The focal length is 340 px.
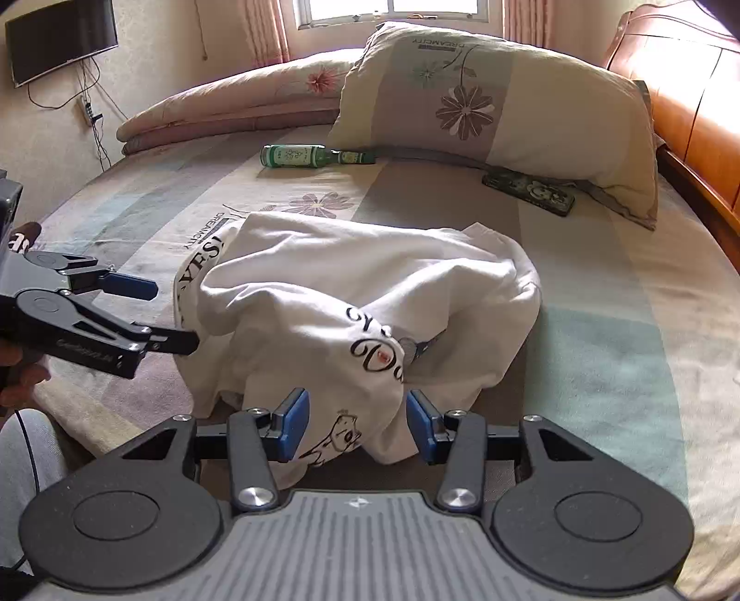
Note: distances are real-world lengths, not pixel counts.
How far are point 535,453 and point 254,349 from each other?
183mm

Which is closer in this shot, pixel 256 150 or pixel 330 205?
pixel 330 205

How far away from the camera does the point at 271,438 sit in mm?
92

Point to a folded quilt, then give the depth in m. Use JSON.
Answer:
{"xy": [222, 111], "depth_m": 0.921}

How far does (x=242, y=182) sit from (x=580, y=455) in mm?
715

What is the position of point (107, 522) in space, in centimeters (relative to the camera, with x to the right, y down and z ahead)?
(-4.4, 3.6, 4.0)

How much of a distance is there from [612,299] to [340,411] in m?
0.34

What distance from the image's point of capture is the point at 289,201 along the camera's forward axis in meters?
0.56

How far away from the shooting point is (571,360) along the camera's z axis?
0.28 metres

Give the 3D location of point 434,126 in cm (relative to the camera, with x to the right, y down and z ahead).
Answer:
(14.2, -35.3, 55.4)

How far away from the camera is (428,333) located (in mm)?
246

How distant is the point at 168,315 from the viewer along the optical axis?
0.38m

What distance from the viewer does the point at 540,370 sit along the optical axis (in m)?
0.28

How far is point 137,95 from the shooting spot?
4.959 ft

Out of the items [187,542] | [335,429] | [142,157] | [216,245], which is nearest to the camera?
[187,542]

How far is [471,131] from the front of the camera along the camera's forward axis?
20.81 inches

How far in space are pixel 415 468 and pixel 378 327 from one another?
0.11 metres
